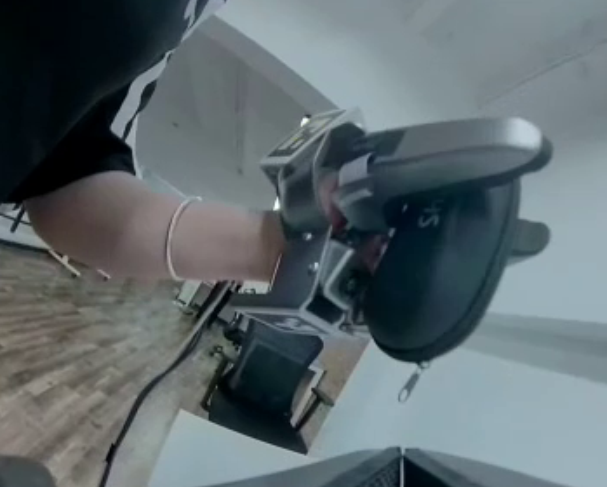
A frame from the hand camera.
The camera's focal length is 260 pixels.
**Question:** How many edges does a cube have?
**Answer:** A cube has twelve edges.

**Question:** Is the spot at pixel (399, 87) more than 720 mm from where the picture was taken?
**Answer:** Yes

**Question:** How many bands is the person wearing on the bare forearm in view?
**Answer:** There is one thin, light-coloured band on the forearm.

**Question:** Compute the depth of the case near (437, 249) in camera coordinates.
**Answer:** 118 mm

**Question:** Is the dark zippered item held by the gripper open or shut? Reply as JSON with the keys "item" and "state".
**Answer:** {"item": "dark zippered case", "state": "shut"}

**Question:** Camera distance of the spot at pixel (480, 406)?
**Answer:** 794 mm

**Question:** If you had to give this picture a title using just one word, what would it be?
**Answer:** Gripping

